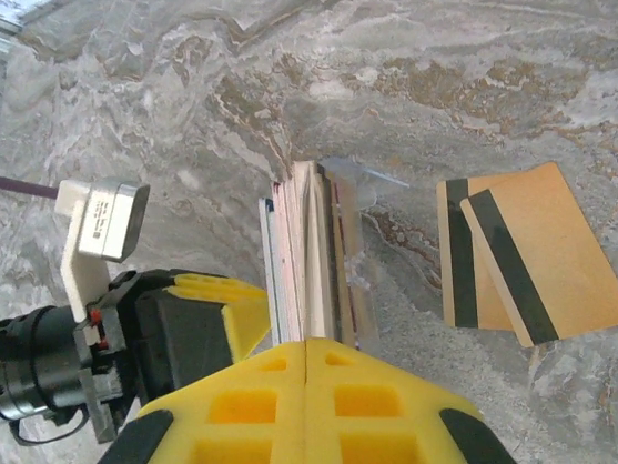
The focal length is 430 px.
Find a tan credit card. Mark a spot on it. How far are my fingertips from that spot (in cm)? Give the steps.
Where the fingertips would meet: pixel (305, 362), depth ~ 9.3 cm
Tan credit card: pixel (559, 289), depth ~ 22.0 cm
Forward = object depth - fingertip depth = 22.0 - 9.3 = 12.7 cm
Right of the fingertips ~ 13.1 cm
Down from the fingertips ~ 1.1 cm
Straight-line distance = sqrt(forward**2 + right**2 + down**2) = sqrt(12.7**2 + 13.1**2 + 1.1**2) = 18.3 cm
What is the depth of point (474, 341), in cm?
24.2
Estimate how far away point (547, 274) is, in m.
0.22
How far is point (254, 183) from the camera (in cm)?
34.9
